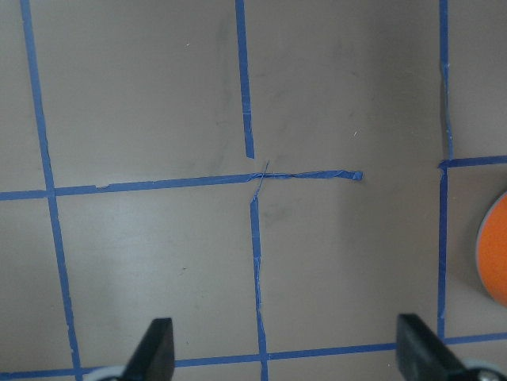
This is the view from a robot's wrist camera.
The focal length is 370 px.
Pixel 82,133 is 0 millimetres above the work surface.
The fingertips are 296 millimetres off the work surface.
